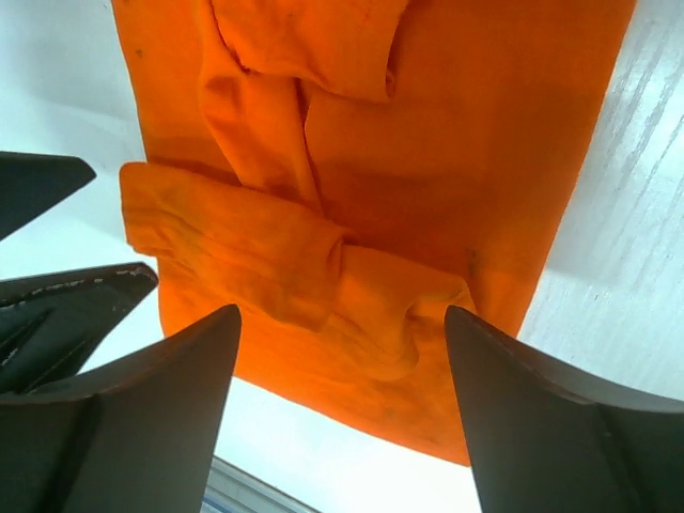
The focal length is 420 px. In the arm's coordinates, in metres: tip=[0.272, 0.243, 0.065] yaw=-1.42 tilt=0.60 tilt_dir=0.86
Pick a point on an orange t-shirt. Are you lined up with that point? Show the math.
Orange t-shirt: at (361, 170)
Going straight down, the gripper lands at: (375, 270)
Gap right in the image ~ -0.015 m
Gap up in the image ~ 0.038 m
Image right, in the arm's axes = (cos(yaw), sin(yaw)) = (cos(-1.42), sin(-1.42)) = (0.150, -0.989)
Image up, in the arm's axes = (-sin(yaw), cos(yaw)) = (0.989, 0.150)
Move = gap right * image right + gap up * image up = -0.015 * (0.150, -0.989) + 0.038 * (0.989, 0.150) = (0.035, 0.021) m
New position = tip + move = (0.272, 0.243) + (0.035, 0.021) = (0.307, 0.264) m
Length of the move = sqrt(0.035**2 + 0.021**2) = 0.041 m
Lined up (within 0.02 m)? 0.041 >= 0.02, so no
